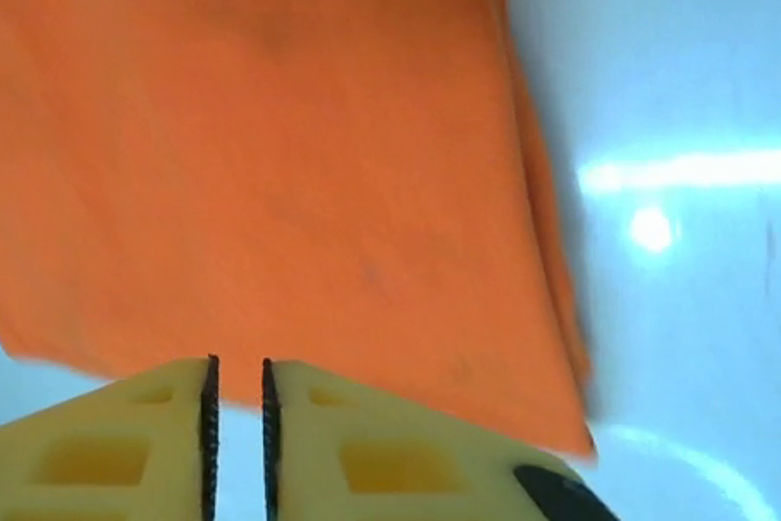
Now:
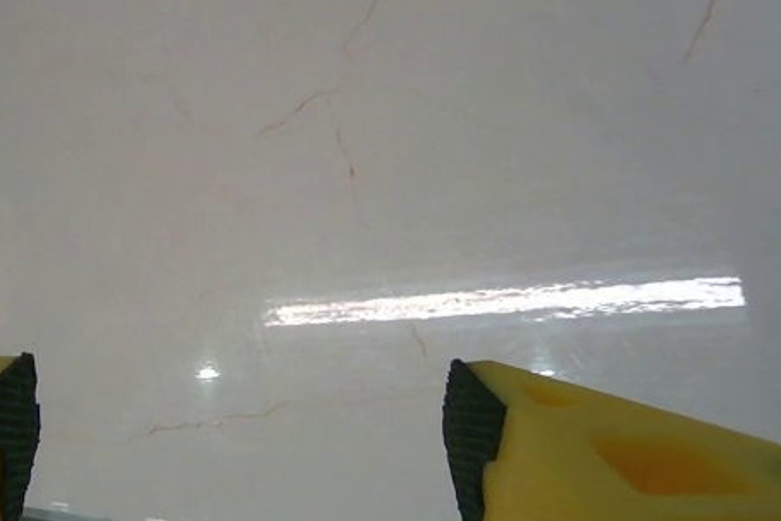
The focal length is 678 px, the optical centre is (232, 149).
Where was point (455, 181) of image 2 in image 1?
out of view
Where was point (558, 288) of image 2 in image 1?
out of view
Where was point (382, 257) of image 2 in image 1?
out of view
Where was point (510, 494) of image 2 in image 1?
on the gripper
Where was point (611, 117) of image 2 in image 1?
out of view
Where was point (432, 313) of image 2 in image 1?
out of view
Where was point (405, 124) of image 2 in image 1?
out of view
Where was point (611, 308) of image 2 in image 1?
out of view
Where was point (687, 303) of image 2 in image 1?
out of view
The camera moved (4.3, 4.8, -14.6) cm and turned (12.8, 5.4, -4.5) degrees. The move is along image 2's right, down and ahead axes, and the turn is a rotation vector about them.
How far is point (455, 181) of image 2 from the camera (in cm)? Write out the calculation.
Same point in image 1: out of view, so can't triangulate
Depth by eye: about 26.0 cm
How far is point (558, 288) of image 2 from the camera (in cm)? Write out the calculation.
Same point in image 1: out of view, so can't triangulate
Depth by eye: about 25.1 cm
